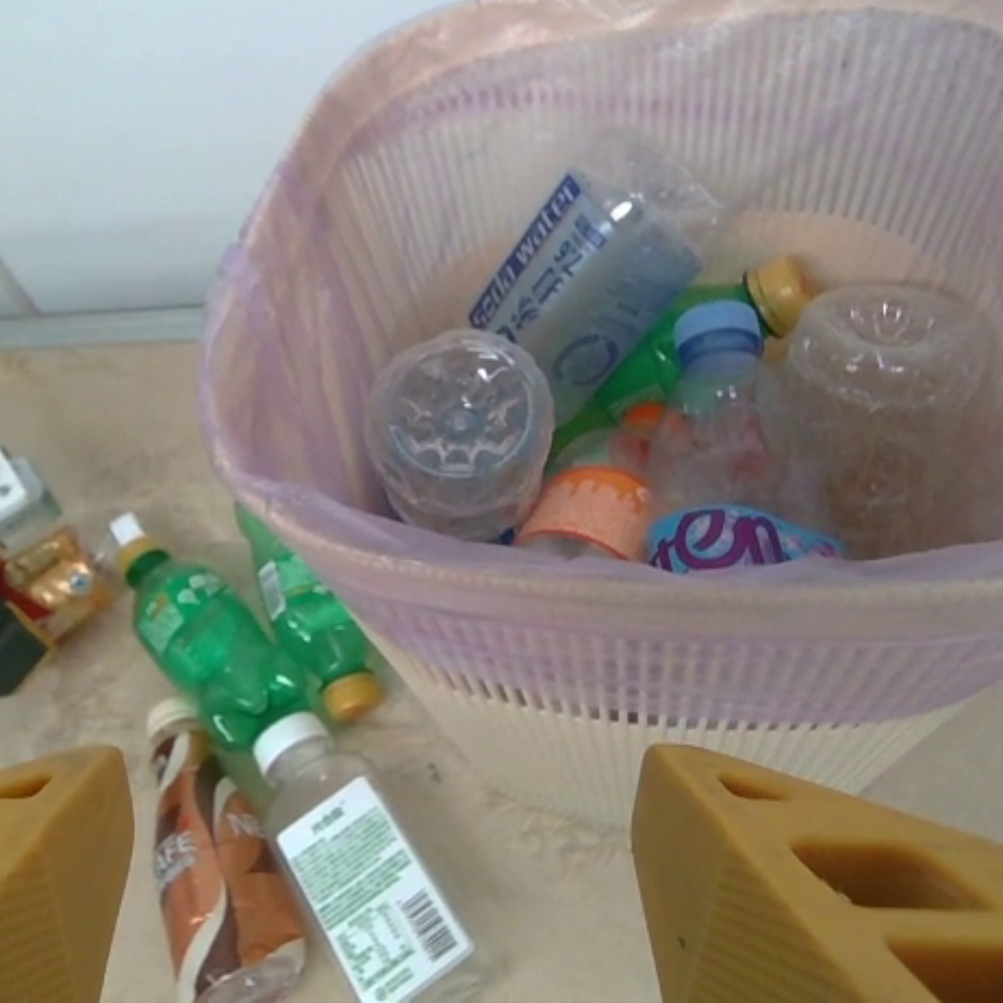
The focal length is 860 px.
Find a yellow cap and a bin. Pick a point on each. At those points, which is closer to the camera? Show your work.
Yellow cap: at (354, 693), depth: about 46.4 cm
Bin: at (875, 111), depth: about 29.9 cm
Depths: 29.9 < 46.4
Closer to the camera: bin
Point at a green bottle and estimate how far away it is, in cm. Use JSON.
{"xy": [318, 632], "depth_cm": 47.5}
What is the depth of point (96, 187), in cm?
73.1
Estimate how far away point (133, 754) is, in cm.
50.7
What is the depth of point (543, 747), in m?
0.302
